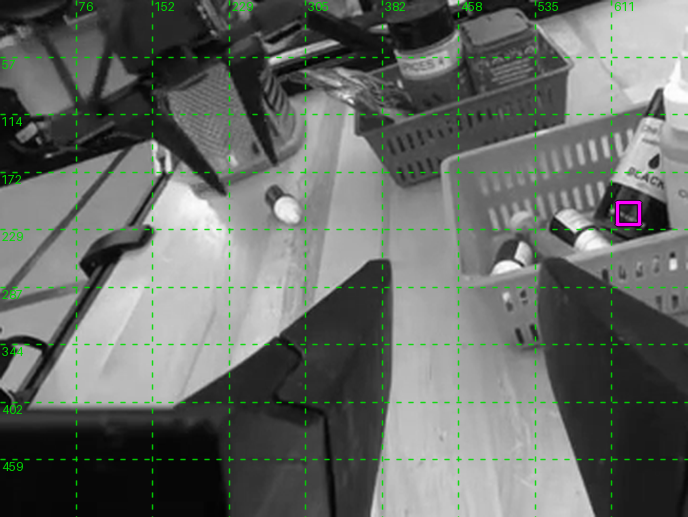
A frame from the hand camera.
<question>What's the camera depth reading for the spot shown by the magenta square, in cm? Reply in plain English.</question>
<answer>I'd estimate 30.1 centimeters.</answer>
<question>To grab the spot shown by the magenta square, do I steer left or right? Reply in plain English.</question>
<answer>It's right for the spot shown by the magenta square.</answer>
